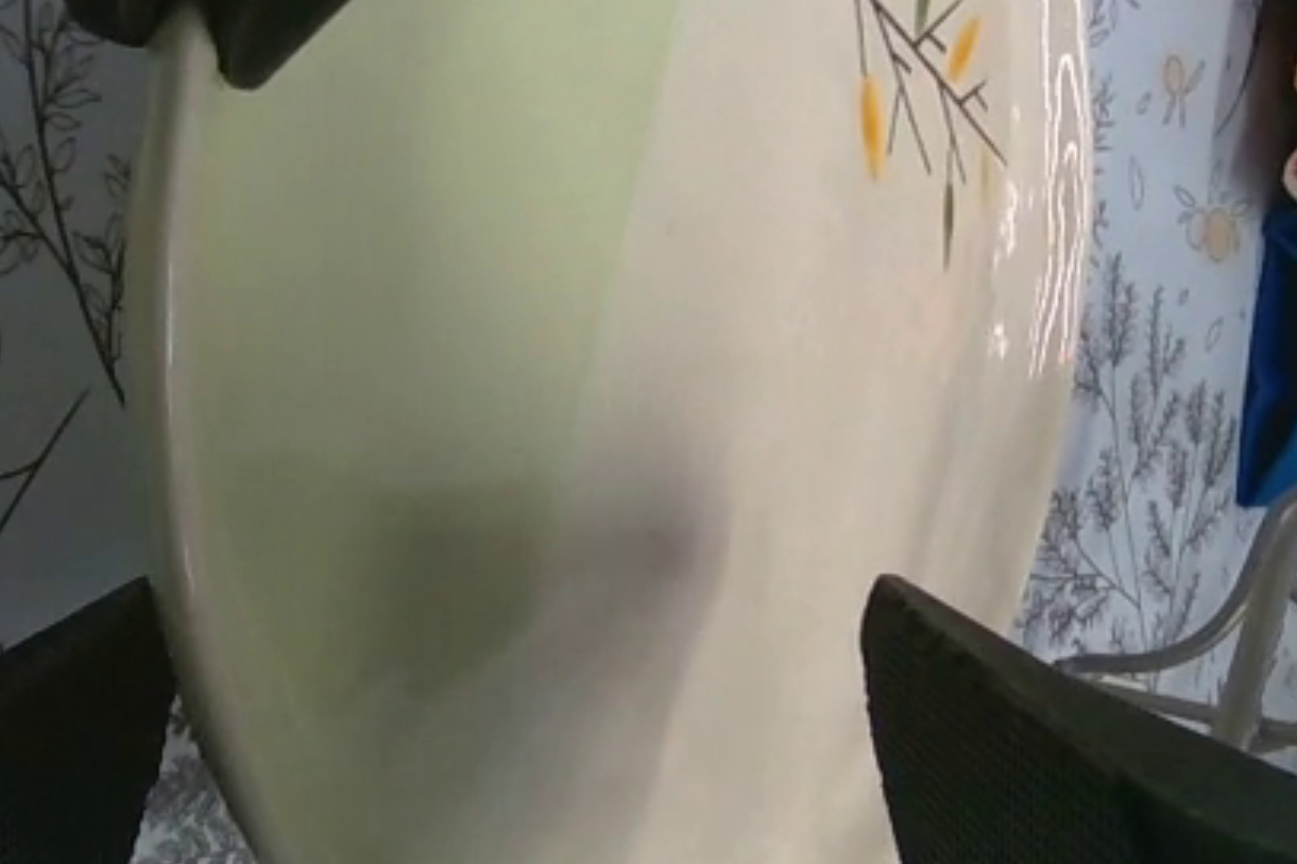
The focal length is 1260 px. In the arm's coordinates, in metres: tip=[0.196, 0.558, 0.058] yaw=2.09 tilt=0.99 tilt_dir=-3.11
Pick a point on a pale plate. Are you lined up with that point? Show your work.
Pale plate: pixel (613, 307)
Going straight down, the gripper lands at: (504, 599)
Error right in the picture ≈ 0.017 m
Error up in the picture ≈ 0.035 m
Picture right, in the arm's axes = (cos(yaw), sin(yaw)) = (cos(2.09), sin(2.09)) = (-0.496, 0.868)
Picture up, in the arm's axes = (-sin(yaw), cos(yaw)) = (-0.868, -0.496)
Move = error right × picture right + error up × picture up = 0.017 × (-0.496, 0.868) + 0.035 × (-0.868, -0.496) = (-0.039, -0.003) m
Goal = tip + move = (0.196, 0.558) + (-0.039, -0.003) = (0.157, 0.555) m
Distance to move = √((-0.039)² + (-0.003)²) = 0.039 m
Lined up (within 0.02 m)? 0.039 ≥ 0.02, so no
